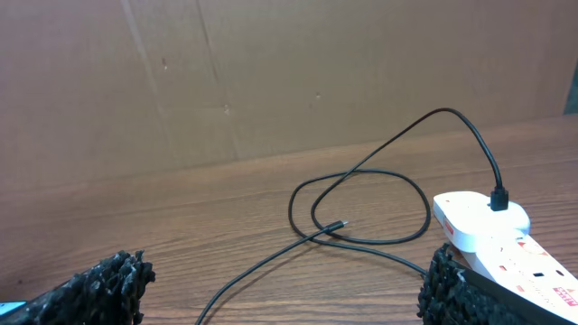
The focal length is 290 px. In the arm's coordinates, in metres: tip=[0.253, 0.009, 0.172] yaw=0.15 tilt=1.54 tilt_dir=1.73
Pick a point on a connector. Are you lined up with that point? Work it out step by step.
Connector: at (498, 198)
Spot straight below the gripper: below the picture
Error right in the picture ≈ 0.180 m
Error up in the picture ≈ 0.160 m
Picture right, in the arm's axes = (cos(yaw), sin(yaw)) = (cos(0.15), sin(0.15)) = (0.989, 0.149)
Picture up, in the arm's axes = (-sin(yaw), cos(yaw)) = (-0.149, 0.989)
Move = error right × picture right + error up × picture up = 0.180 × (0.989, 0.149) + 0.160 × (-0.149, 0.989) = (0.154, 0.185) m
Target = tip + move = (0.253, 0.009) + (0.154, 0.185) = (0.407, 0.194) m
Length of the move = √(0.154² + 0.185²) = 0.241 m
Lined up (within 0.02 m)? 0.241 ≥ 0.02, so no
